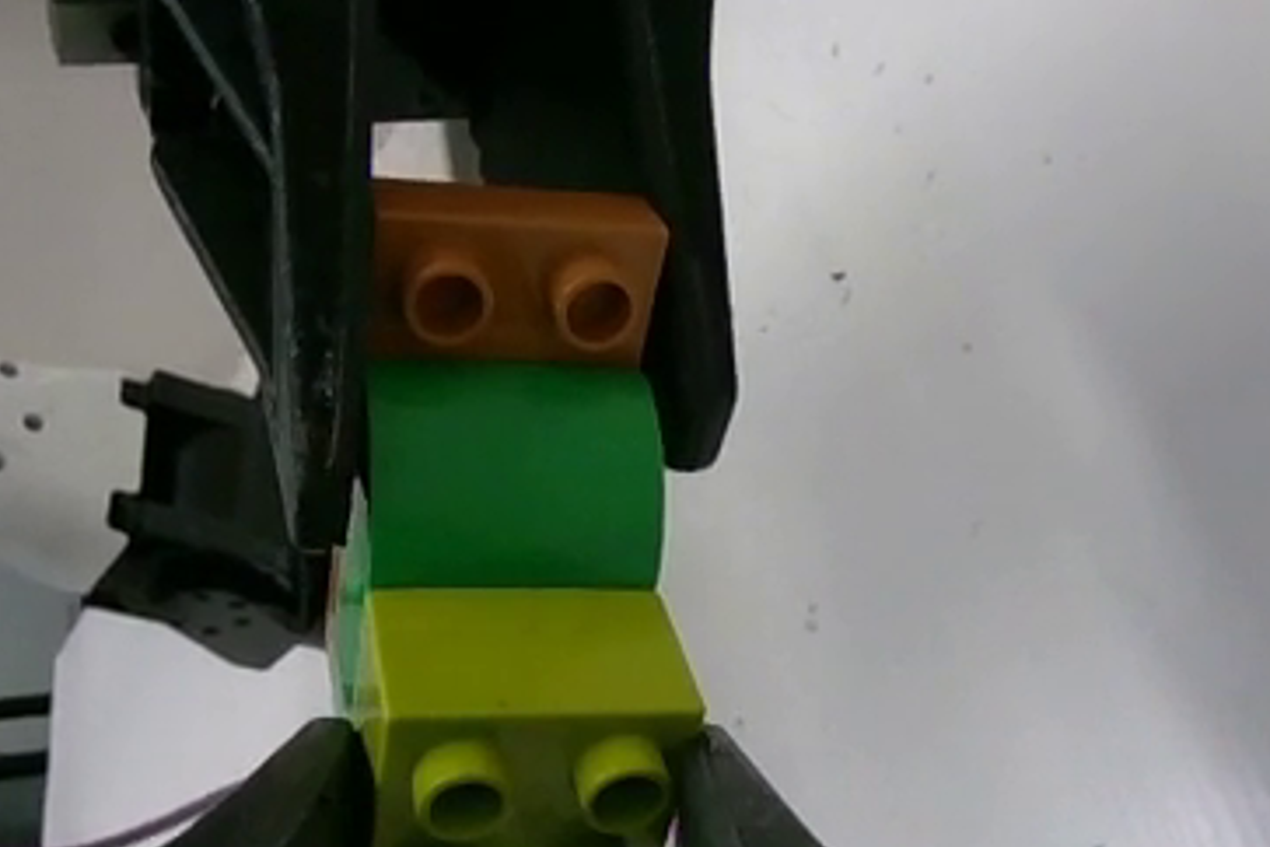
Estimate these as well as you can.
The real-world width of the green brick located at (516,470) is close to 3.1 centimetres.
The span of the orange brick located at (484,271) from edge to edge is 1.7 centimetres.
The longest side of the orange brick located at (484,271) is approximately 3.0 centimetres.
